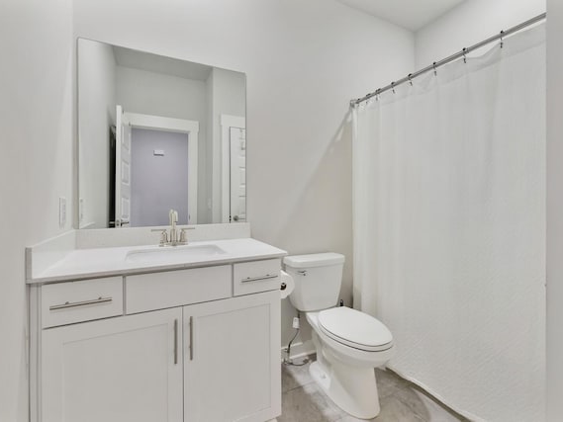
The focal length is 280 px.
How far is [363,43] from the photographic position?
2.24 meters

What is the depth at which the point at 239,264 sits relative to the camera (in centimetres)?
128

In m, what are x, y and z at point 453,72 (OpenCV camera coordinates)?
(0.90, -0.72, 1.46)

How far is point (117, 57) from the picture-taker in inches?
60.5

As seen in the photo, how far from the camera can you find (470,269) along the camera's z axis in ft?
4.58

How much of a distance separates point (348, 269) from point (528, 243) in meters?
1.20

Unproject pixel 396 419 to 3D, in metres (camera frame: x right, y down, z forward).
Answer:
(0.59, 1.07, 1.44)

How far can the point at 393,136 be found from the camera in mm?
1825

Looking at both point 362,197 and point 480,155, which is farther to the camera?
point 362,197

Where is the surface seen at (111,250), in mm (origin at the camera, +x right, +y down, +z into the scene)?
(-844, 196, 1422)

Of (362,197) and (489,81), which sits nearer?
(489,81)

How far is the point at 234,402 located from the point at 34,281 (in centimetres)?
92

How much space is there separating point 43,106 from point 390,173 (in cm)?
178

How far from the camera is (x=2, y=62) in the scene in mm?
766

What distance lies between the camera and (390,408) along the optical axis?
152cm

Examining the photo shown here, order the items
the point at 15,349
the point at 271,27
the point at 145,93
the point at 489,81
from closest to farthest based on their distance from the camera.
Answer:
the point at 15,349, the point at 489,81, the point at 145,93, the point at 271,27

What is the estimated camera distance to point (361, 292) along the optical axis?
2063mm

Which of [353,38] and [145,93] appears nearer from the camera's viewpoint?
[145,93]

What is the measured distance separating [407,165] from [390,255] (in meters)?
0.59

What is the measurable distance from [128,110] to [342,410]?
200 centimetres

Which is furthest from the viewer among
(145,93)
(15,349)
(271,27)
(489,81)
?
(271,27)

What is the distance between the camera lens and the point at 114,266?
3.54 ft

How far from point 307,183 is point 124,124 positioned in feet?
3.87
